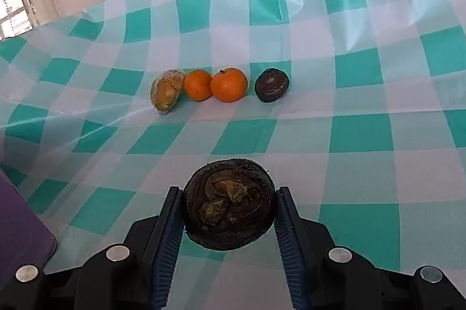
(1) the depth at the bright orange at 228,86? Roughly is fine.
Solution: approximately 37 centimetres
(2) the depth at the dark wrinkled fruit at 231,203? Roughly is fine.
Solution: approximately 11 centimetres
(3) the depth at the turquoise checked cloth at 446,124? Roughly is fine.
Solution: approximately 23 centimetres
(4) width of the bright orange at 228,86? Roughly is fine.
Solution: approximately 5 centimetres
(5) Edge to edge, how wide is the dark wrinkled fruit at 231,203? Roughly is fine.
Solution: approximately 3 centimetres
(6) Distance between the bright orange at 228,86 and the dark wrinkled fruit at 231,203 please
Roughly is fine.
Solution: approximately 27 centimetres
